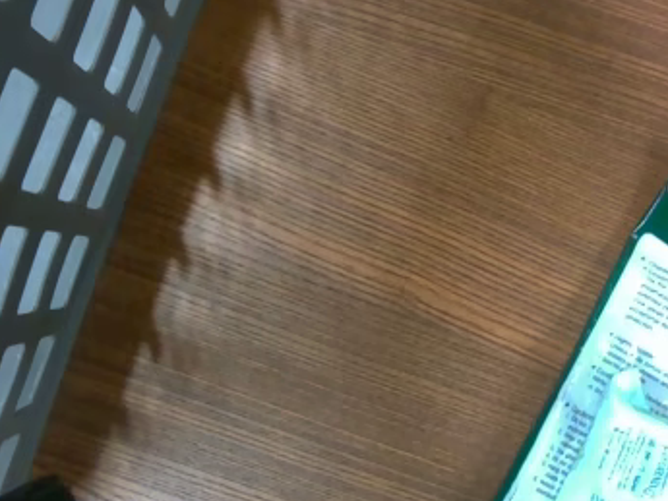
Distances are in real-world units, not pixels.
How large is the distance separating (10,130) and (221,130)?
12.3 cm

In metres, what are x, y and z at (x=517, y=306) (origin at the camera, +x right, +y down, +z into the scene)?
(0.078, 0.024, 0.258)

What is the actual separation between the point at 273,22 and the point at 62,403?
186 millimetres

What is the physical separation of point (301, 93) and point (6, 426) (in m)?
0.168

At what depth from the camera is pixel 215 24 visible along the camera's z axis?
283 mm

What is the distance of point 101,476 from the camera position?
27.2cm

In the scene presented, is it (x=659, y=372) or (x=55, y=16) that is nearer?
(x=55, y=16)

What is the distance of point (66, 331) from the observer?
249mm

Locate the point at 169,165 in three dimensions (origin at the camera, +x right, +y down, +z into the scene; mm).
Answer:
(-69, -36, 280)

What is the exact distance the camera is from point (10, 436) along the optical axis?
22.4cm

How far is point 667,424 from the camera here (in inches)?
8.51

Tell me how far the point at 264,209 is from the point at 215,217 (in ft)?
0.068

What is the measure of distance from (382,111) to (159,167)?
0.098 m

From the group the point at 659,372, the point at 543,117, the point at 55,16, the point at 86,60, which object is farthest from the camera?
the point at 543,117

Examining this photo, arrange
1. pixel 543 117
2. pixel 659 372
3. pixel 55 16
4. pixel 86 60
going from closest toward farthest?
pixel 55 16, pixel 86 60, pixel 659 372, pixel 543 117

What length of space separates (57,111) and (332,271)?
12.4 centimetres

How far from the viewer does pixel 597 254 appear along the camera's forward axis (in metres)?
0.256

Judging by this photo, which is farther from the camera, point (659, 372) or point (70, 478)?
point (70, 478)

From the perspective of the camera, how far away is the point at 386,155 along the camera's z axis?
0.886 feet

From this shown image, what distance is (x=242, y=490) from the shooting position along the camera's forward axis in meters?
0.265

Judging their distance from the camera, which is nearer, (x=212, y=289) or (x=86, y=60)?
(x=86, y=60)

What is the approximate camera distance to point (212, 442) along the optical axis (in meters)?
0.268

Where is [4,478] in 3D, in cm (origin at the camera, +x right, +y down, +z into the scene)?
(-11.6, 8.2, 23.2)
